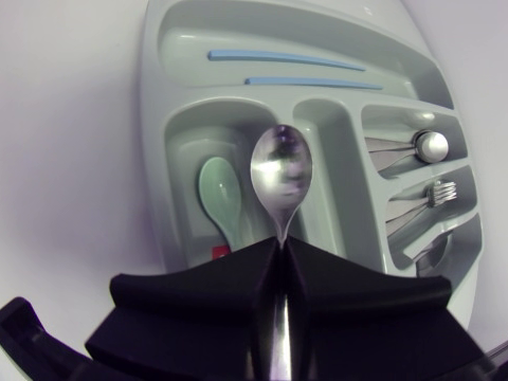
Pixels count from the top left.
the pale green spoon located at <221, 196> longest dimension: 4.0 cm
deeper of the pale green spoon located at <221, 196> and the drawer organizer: The pale green spoon
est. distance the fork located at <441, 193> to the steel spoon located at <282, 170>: 26.0 cm
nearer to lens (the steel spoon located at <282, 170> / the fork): The steel spoon
